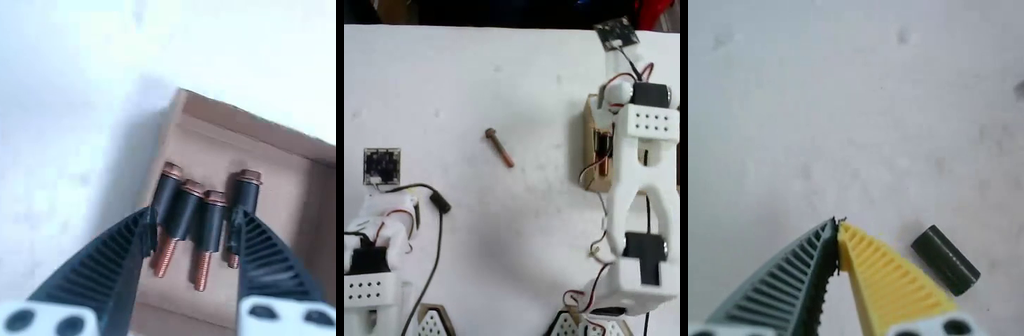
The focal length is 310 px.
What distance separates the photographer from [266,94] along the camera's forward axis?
0.266m

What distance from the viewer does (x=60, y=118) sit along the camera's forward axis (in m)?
0.240

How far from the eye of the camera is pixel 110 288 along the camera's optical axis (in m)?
0.089

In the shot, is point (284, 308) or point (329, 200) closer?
point (284, 308)

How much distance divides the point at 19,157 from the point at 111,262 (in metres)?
0.166

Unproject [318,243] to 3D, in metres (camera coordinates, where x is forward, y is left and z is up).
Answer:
(0.260, -0.125, -0.062)

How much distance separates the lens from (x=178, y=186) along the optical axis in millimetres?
233

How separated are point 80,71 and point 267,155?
0.163 metres

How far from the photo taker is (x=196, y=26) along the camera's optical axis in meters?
0.259

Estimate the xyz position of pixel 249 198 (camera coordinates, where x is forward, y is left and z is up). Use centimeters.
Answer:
(24.6, -6.4, -2.4)

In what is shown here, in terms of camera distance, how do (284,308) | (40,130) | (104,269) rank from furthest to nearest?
(40,130)
(104,269)
(284,308)

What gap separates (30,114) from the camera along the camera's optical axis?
0.776ft

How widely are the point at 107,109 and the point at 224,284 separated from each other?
17.0cm

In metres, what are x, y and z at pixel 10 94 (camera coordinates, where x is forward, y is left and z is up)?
(0.235, 0.116, 0.054)

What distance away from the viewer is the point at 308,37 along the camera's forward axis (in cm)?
27.4

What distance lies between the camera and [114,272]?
3.75 inches

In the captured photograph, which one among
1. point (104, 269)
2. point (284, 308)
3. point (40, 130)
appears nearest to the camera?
point (284, 308)

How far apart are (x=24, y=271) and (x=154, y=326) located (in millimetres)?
101

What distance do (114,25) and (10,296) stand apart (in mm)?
216

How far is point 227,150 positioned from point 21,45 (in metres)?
0.176

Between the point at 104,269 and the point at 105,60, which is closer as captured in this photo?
the point at 104,269

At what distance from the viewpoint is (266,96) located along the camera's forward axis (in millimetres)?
266
